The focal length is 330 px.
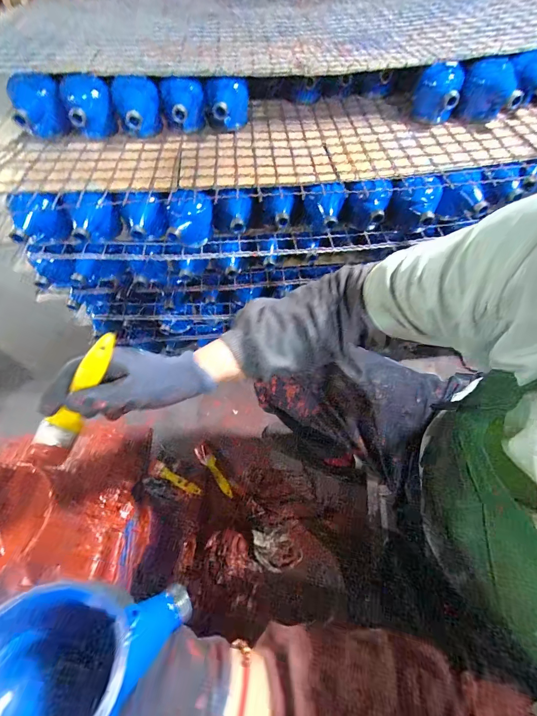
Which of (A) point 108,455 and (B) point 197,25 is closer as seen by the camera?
(A) point 108,455

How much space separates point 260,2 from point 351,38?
24.1cm

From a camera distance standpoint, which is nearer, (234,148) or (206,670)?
(206,670)

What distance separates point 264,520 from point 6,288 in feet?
4.302

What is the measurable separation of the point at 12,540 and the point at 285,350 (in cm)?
41.6

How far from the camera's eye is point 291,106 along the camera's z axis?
73.6 cm

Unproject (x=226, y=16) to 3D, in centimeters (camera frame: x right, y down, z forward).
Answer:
(-9.4, -76.9, 73.2)

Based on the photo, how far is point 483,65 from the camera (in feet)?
2.017

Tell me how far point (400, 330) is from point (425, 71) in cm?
63.4

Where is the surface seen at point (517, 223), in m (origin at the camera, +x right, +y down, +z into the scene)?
(0.181, -0.097, 0.236)

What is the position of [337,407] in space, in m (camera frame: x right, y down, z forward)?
(0.111, 0.080, 0.525)

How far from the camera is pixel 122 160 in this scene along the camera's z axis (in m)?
0.590

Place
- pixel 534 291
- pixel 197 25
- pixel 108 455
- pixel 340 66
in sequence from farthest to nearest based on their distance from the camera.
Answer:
pixel 197 25
pixel 340 66
pixel 108 455
pixel 534 291

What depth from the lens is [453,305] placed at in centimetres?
27.9

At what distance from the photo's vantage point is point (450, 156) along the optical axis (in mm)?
616

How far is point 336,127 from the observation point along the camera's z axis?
26.67 inches

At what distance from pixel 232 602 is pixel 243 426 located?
41.0 cm

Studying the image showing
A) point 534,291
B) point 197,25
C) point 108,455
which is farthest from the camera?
point 197,25

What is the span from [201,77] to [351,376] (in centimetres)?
59.3

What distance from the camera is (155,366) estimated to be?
33.8cm

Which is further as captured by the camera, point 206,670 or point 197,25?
point 197,25

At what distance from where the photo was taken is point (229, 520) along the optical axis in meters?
0.744

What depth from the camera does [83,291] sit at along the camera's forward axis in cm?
68.0
